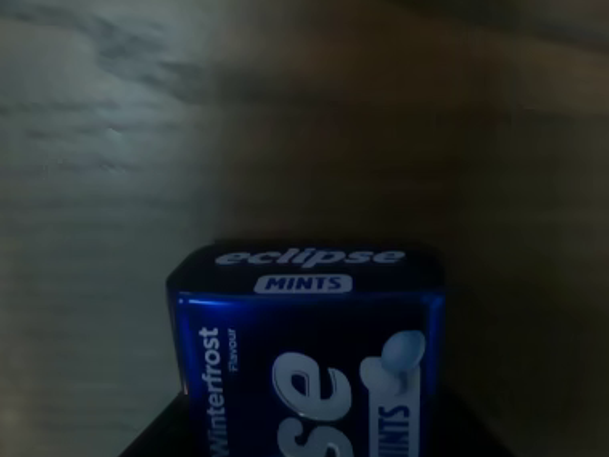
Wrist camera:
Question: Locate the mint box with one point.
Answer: 306,356

